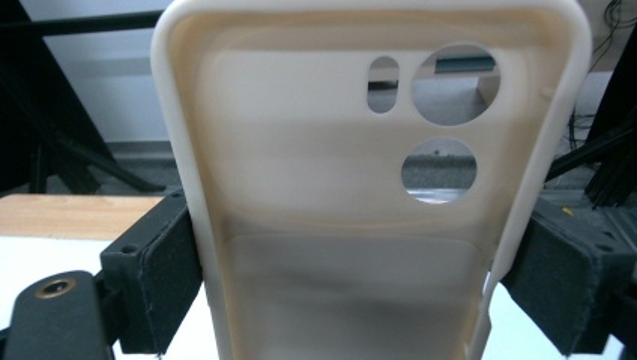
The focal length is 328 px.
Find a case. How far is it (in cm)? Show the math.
Pixel: (353, 188)
Opposite edges: (182, 180), (541, 180)
Span in the image = 541 - 182 = 359 px
Physical span ≈ 7.3 cm
Distance from the camera = focal length · physical span / span in the image = 328 · 7.3 / 359 = 6.7 cm
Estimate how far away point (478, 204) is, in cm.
7.3
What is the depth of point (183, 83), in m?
0.061
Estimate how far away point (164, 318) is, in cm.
6.9
